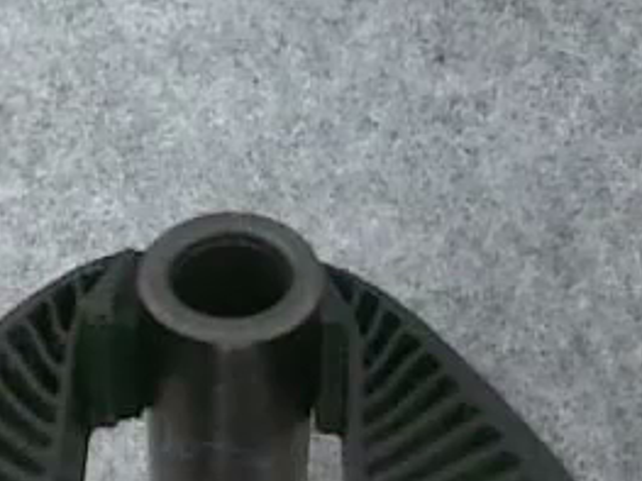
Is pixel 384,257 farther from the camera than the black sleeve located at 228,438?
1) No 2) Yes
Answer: 2)
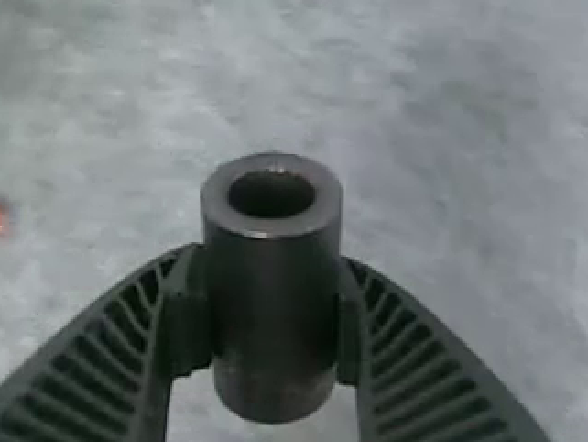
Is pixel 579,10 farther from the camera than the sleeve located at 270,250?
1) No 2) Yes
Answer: 2)
